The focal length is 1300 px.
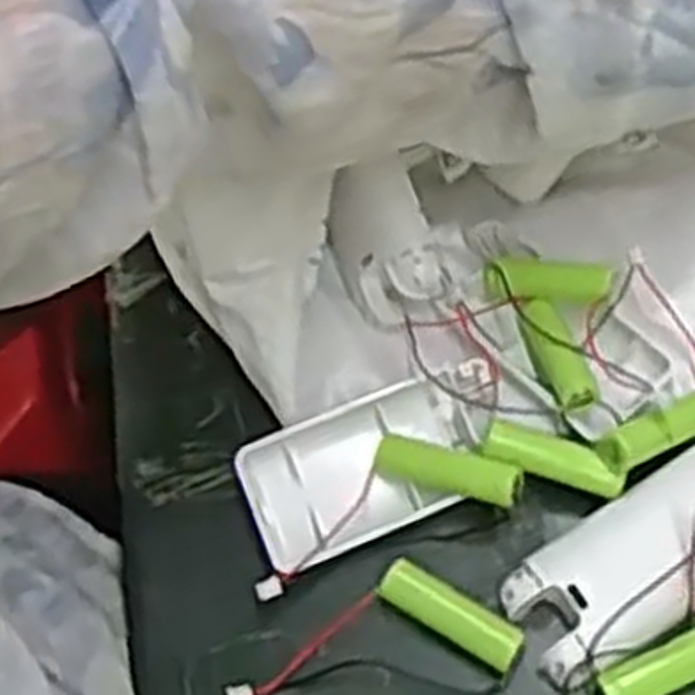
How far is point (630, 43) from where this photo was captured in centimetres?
39.1

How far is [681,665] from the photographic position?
0.418 meters

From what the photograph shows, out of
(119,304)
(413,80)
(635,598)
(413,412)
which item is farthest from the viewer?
(119,304)

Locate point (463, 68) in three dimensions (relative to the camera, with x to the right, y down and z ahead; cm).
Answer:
(3.5, -8.3, 38.2)

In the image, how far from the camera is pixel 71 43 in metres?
0.284

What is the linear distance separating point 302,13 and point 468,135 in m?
0.102

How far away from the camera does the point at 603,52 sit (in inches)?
15.12

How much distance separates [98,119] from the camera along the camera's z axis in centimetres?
29.9

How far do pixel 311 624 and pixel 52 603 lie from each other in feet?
0.277

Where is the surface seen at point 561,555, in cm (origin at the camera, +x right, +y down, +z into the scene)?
(7.1, 6.9, 43.6)

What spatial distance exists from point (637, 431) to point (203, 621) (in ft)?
0.518

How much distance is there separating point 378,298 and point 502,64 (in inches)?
4.91

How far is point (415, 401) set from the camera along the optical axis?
18.31 inches

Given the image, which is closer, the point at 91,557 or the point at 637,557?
the point at 637,557

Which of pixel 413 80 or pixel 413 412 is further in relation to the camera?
pixel 413 412

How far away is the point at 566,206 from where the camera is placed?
0.511 m

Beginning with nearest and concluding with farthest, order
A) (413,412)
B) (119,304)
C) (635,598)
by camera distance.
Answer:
(635,598)
(413,412)
(119,304)

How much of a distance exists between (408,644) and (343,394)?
89 mm

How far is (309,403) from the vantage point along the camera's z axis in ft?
1.524

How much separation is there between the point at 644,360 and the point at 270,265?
140 mm

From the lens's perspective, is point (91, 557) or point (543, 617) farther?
point (91, 557)

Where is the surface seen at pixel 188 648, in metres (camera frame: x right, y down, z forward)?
(-0.051, 0.098, 0.444)

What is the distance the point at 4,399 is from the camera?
801 mm
